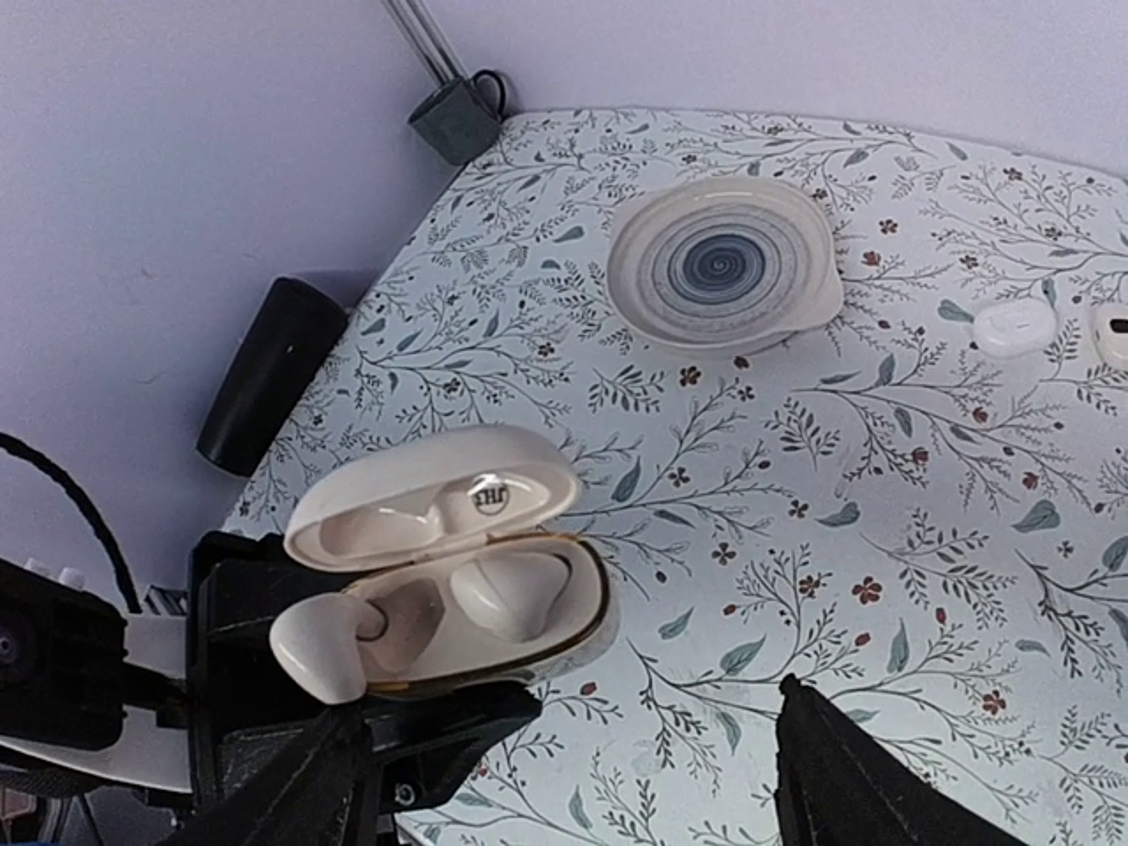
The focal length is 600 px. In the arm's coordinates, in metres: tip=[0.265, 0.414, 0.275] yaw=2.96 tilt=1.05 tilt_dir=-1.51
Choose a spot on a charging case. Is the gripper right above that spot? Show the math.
Charging case: at (462, 568)
Spot straight below the gripper: (752, 736)
Error right in the picture ≈ -0.012 m
Error up in the picture ≈ 0.025 m
Picture right, in the arm's axes = (cos(yaw), sin(yaw)) = (cos(2.96), sin(2.96)) = (-0.984, 0.181)
Picture up, in the arm's axes = (-sin(yaw), cos(yaw)) = (-0.181, -0.984)
Move = error right × picture right + error up × picture up = -0.012 × (-0.984, 0.181) + 0.025 × (-0.181, -0.984) = (0.007, -0.027) m
Target = tip + move = (0.265, 0.414) + (0.007, -0.027) = (0.272, 0.387) m
Distance to move = √(0.007² + (-0.027)²) = 0.028 m
Lined up (within 0.02 m)? 0.028 ≥ 0.02, so no
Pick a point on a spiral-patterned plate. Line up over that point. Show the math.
Spiral-patterned plate: at (723, 265)
Spot straight below the gripper: (752, 736)
Error right in the picture ≈ 0.032 m, ignoring height (the point only appears left of the landing spot because of the viewpoint)
Error up in the picture ≈ 0.339 m
Picture right, in the arm's axes = (cos(yaw), sin(yaw)) = (cos(2.96), sin(2.96)) = (-0.984, 0.181)
Picture up, in the arm's axes = (-sin(yaw), cos(yaw)) = (-0.181, -0.984)
Move = error right × picture right + error up × picture up = 0.032 × (-0.984, 0.181) + 0.339 × (-0.181, -0.984) = (-0.093, -0.328) m
Target = tip + move = (0.265, 0.414) + (-0.093, -0.328) = (0.172, 0.086) m
Distance to move = √((-0.093)² + (-0.328)²) = 0.341 m
Lined up already (within 0.02 m)? 0.341 ≥ 0.02, so no
